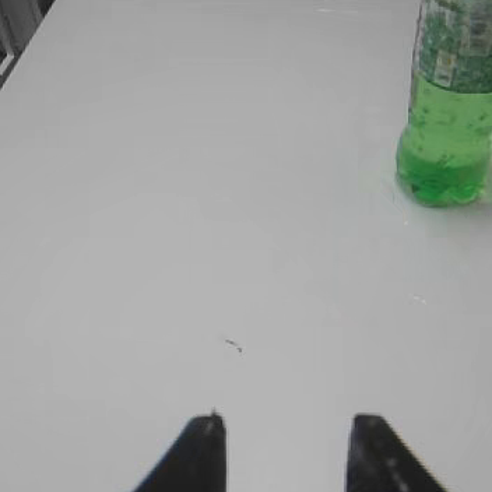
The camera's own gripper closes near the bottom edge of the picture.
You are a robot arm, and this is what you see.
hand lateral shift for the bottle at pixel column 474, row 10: 0.099 meters to the right
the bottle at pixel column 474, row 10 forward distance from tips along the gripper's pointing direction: 0.280 meters
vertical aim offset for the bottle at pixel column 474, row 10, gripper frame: 0.080 meters up
